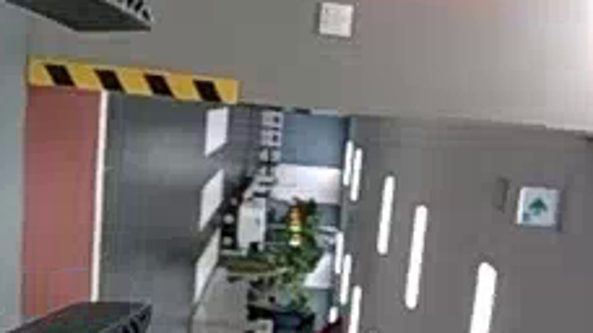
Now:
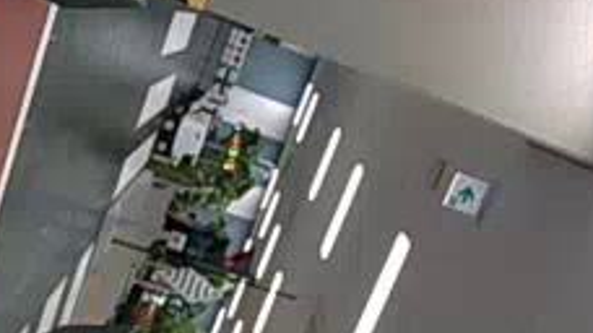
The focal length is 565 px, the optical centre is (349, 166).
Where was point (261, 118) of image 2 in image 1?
[312, 187]
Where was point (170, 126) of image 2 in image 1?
[230, 219]
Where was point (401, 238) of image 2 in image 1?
[484, 267]
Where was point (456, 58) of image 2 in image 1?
[489, 78]
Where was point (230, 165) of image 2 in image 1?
[295, 240]
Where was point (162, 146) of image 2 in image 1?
[228, 241]
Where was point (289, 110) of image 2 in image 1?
[337, 172]
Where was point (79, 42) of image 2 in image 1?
[131, 165]
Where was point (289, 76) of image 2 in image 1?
[328, 140]
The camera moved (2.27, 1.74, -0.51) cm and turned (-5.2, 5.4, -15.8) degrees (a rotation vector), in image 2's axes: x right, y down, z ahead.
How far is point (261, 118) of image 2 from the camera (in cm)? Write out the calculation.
Match in image 1: (312, 187)
Lens distortion: small
Without the rotation = (312, 187) rotated by (5.2, -5.4, 15.8) degrees = (261, 118)
Disparity in x = 261 - 261 = 0 px, too small to triangulate
Estimated depth: about 989.1 cm
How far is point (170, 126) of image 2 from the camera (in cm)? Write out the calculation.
Match in image 1: (230, 219)
Lens distortion: small
Without the rotation = (230, 219) rotated by (5.2, -5.4, 15.8) degrees = (171, 126)
Disparity in x = 171 - 170 = 1 px, too small to triangulate
Estimated depth: about 870.1 cm
